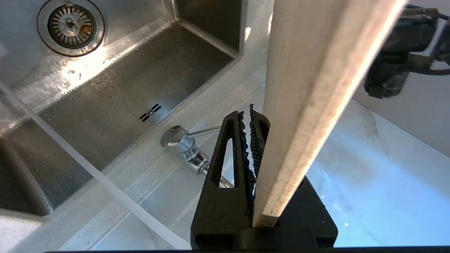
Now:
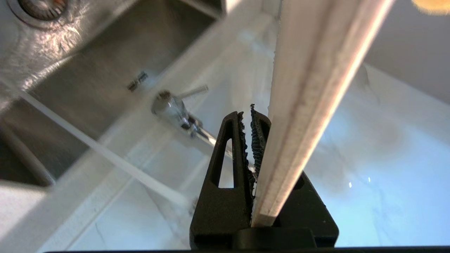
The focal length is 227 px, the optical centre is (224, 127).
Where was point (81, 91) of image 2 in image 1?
[93, 117]
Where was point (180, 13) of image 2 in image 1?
[198, 50]
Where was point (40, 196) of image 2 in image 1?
[36, 226]
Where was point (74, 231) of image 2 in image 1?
out of view
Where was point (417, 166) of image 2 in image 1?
[427, 224]
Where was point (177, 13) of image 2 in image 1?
[195, 49]
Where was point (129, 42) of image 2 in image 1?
[146, 73]
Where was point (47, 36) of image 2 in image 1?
[68, 62]
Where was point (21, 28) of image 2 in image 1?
[45, 53]
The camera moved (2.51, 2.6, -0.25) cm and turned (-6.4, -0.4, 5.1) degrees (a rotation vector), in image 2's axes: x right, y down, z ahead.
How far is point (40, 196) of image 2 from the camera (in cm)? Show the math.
In image 1: (36, 226)
Lens distortion: small
Without the rotation = (36, 226) rotated by (6.4, 0.4, -5.1) degrees = (55, 212)
Shift in y = 212 − 196 = 16 px
Pixels from centre = 212 − 127 = 85 px
Depth = (focal length × move down − pixels from centre × move ahead) ÷ shift = (227 × 2.6 − 85 × (-0.25)) ÷ 16 = (590.2 − (-21.25)) ÷ 16 = 611.45 ÷ 16 = 38.2 cm
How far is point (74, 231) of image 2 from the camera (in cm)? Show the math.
In image 1: out of view, so can't triangulate
Depth ≈ 45.7 cm
